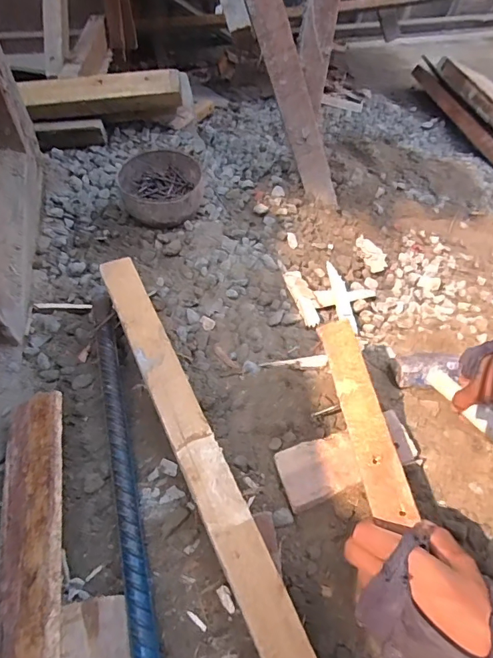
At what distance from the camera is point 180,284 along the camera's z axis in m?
0.70

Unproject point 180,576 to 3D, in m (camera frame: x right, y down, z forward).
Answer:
(-0.065, 0.244, 0.446)

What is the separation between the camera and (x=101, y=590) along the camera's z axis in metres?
0.44

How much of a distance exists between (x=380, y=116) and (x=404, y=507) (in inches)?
69.22

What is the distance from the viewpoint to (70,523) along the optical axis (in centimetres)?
46.9

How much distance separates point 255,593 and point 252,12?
81.1 cm

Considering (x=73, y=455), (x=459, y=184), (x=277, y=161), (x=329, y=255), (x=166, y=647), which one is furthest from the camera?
(x=459, y=184)

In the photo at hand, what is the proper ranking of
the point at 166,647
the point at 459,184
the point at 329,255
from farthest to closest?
the point at 459,184 > the point at 329,255 > the point at 166,647

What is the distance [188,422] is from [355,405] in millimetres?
170

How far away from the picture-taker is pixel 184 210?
0.74 metres

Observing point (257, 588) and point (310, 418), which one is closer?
point (257, 588)

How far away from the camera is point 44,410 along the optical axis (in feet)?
1.57

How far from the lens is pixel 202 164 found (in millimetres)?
904

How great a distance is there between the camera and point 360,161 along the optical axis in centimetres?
111.7

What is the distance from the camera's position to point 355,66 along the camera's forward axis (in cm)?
241.5

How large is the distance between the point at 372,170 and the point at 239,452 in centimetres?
84.7

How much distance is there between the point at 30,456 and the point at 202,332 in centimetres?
26.9

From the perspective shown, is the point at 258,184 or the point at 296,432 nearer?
the point at 296,432

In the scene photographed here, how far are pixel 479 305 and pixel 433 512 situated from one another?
50.5cm

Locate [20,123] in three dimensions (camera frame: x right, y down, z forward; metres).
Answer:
(-0.375, -0.340, 0.751)

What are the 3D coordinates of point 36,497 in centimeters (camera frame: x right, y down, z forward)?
(-19.9, 15.9, 42.8)

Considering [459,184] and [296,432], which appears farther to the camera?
[459,184]

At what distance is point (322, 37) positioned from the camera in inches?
31.04
